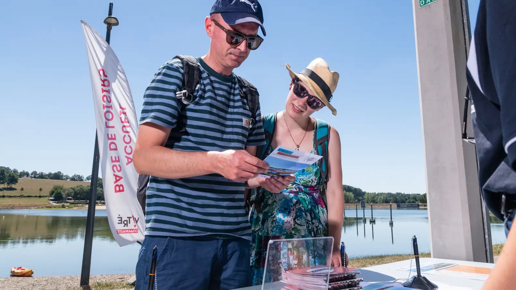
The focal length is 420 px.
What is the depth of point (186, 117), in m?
1.19
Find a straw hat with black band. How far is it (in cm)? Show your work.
Pixel: (319, 80)
Endpoints: (287, 64), (335, 115)
Span in pixels = √((335 − 287)² + (115 − 64)²) = 70 px
Real span ≈ 30.5 cm
Distance = focal length × real span / span in pixels = 420 × 30.5 / 70 = 183.0 cm
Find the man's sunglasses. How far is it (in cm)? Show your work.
Pixel: (239, 37)
Endpoints: (210, 18), (260, 45)
Span in pixels = √((260 − 210)² + (45 − 18)²) = 57 px
Real span ≈ 17.5 cm
Distance = focal length × real span / span in pixels = 420 × 17.5 / 57 = 128.9 cm
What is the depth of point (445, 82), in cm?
206.1
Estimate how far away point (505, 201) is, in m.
0.63
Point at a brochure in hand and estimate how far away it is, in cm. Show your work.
Pixel: (287, 161)
Endpoints: (259, 174), (321, 156)
Span in pixels = √((321 − 259)² + (174 − 156)²) = 65 px
Real span ≈ 17.8 cm
Distance = focal length × real span / span in pixels = 420 × 17.8 / 65 = 115.0 cm
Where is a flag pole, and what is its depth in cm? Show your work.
Pixel: (93, 175)
Endpoints: (84, 284), (111, 2)
Span in pixels = √((111 − 84)² + (284 − 2)²) = 283 px
Real span ≈ 319.0 cm
Distance = focal length × real span / span in pixels = 420 × 319.0 / 283 = 473.4 cm
